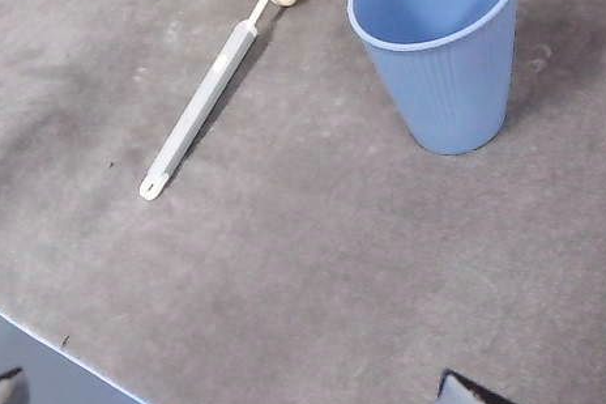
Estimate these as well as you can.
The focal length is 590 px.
In the wrist cam view, is the cup at (432, 20) up or down from where the gripper points, and by how much?
Answer: Up 8.3 cm
Estimate the distance from the camera to the cup at (432, 20).
Answer: 33.9 cm
